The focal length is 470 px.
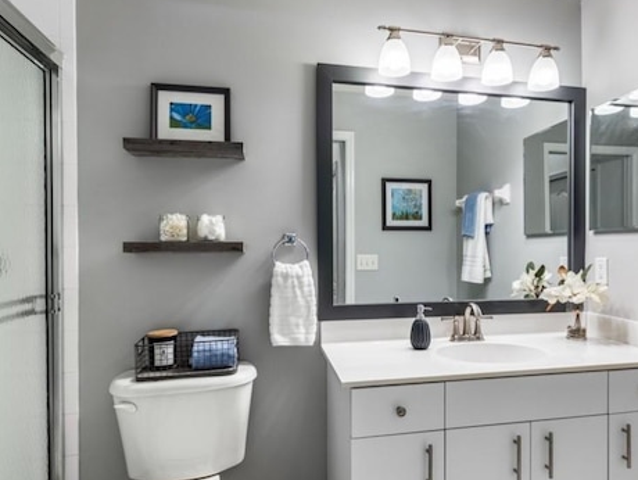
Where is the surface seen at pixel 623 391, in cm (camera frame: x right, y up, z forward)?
(105, -53, 151)

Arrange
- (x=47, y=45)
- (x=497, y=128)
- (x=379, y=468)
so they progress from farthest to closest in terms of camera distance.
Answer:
(x=497, y=128) > (x=47, y=45) > (x=379, y=468)

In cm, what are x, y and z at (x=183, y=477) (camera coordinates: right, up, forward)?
(-46, -82, 165)

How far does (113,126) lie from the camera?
6.02 feet

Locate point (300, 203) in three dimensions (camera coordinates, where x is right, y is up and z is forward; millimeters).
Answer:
(-70, 147, 1919)

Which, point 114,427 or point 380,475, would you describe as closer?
point 380,475

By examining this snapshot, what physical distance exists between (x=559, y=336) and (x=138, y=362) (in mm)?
1721

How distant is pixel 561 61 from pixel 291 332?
1.74 metres

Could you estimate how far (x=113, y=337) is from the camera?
5.98ft

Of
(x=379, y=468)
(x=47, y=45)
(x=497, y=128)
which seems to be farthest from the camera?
(x=497, y=128)

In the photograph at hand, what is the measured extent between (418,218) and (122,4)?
4.57 feet

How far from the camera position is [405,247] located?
1.97m

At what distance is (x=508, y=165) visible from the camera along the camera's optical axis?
2047mm

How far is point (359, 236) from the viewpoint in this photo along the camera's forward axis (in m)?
1.94

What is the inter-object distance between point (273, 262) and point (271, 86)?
70cm

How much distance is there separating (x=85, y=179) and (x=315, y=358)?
110 centimetres

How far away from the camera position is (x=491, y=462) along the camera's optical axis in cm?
144

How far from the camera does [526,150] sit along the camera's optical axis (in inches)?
81.4

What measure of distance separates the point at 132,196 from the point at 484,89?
1.52 m

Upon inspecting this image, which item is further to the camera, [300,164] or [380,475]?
[300,164]

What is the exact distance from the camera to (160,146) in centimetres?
176

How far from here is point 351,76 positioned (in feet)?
6.31

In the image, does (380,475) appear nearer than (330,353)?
Yes
